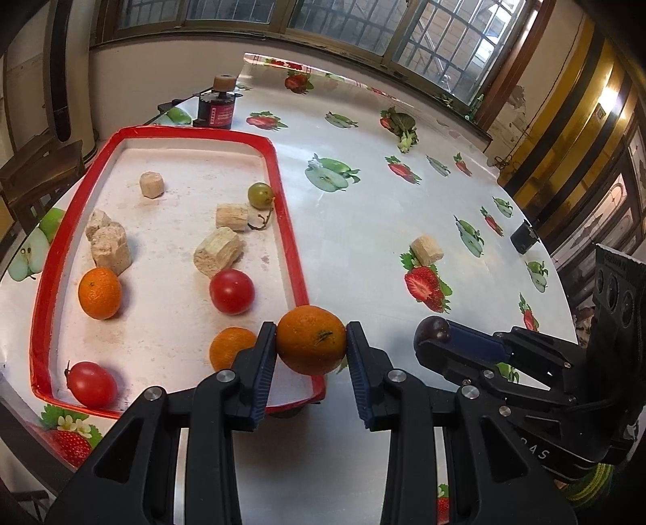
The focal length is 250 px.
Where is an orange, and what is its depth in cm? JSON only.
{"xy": [311, 340], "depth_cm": 10.6}
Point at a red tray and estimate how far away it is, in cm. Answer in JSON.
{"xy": [288, 246], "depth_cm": 20.4}
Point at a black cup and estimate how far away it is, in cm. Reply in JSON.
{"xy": [523, 241], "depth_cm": 41.9}
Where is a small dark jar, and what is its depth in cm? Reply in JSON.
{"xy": [214, 109], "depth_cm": 28.8}
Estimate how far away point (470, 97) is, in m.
1.07
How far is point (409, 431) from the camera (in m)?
0.05
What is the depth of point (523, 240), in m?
0.42
